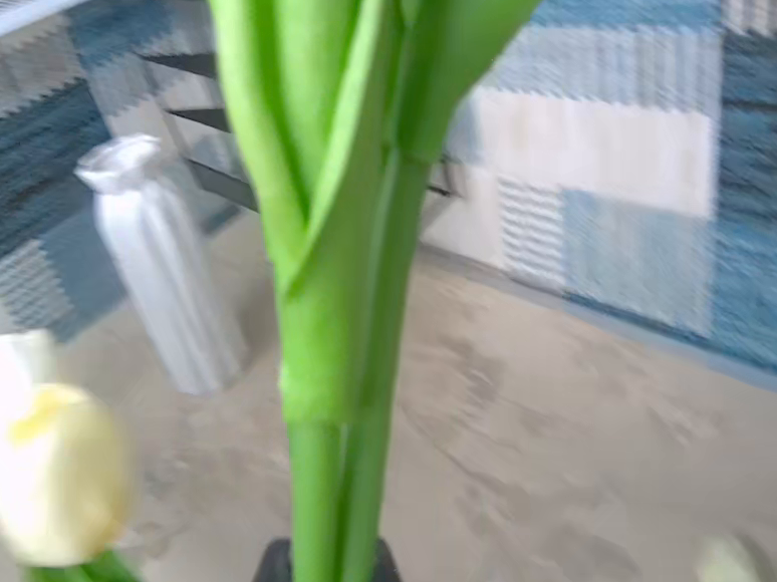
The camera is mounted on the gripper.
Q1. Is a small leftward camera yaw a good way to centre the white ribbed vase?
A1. yes

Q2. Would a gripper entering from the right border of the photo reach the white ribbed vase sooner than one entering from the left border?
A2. no

